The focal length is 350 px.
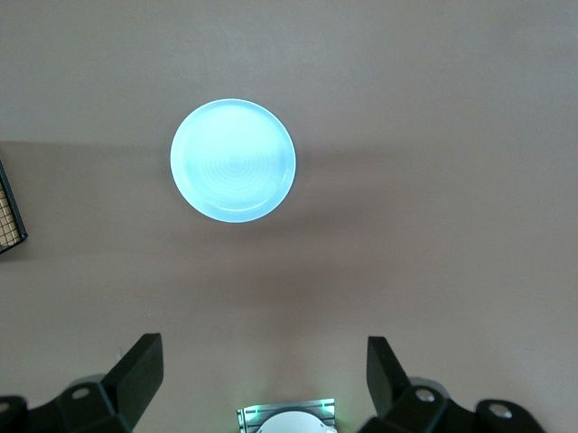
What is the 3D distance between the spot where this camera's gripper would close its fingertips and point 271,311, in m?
0.479

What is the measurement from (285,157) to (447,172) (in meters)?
0.263

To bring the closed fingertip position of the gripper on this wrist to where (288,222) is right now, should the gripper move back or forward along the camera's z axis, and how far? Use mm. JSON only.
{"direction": "forward", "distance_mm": 414}

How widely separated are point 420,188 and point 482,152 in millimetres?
112

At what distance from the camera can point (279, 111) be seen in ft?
1.708

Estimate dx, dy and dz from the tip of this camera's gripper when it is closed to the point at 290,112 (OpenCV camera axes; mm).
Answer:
(9, -218, 358)

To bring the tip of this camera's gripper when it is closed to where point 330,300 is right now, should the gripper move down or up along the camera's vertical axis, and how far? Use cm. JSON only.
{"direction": "down", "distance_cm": 9.0}

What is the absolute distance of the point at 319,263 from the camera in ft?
1.982

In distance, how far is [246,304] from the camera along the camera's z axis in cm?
62.2

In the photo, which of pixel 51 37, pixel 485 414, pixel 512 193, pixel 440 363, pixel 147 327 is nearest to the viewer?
pixel 485 414

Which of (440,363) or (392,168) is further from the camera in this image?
(440,363)

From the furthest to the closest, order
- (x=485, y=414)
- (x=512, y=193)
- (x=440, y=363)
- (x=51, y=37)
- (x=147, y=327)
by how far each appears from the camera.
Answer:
1. (x=440, y=363)
2. (x=147, y=327)
3. (x=512, y=193)
4. (x=51, y=37)
5. (x=485, y=414)

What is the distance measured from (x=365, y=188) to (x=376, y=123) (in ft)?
0.341

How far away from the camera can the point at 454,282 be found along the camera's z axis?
24.86 inches

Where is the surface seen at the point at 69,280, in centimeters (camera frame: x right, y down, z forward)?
(-37.6, 10.6, 58.8)

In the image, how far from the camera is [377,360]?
0.423 feet

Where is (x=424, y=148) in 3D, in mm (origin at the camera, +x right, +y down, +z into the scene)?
(209, -110, 549)

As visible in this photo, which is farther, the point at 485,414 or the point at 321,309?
the point at 321,309

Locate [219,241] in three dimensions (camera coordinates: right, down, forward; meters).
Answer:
(-0.119, 0.039, 0.582)

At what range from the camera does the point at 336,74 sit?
508 mm

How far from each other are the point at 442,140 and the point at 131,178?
1.603 ft

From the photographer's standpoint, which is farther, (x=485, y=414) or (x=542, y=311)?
(x=542, y=311)

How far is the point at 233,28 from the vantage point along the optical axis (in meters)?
0.481

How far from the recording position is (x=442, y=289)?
2.082 ft

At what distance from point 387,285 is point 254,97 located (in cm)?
39.1

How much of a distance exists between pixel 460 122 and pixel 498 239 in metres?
0.223

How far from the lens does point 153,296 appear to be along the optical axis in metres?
0.607
